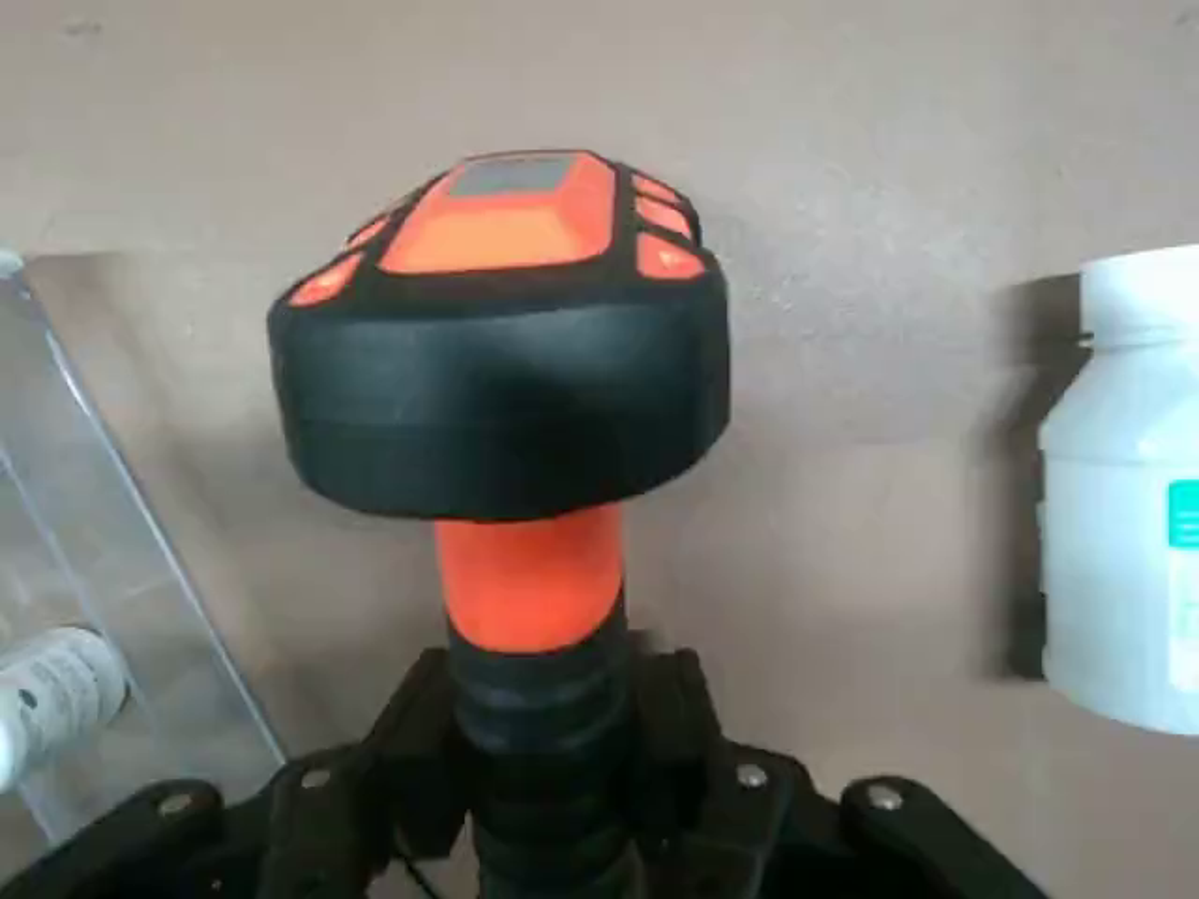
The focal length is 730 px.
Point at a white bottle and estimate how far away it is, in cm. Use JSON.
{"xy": [64, 688], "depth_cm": 17.8}
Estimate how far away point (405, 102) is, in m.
0.176
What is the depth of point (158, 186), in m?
0.181
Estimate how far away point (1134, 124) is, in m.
0.171
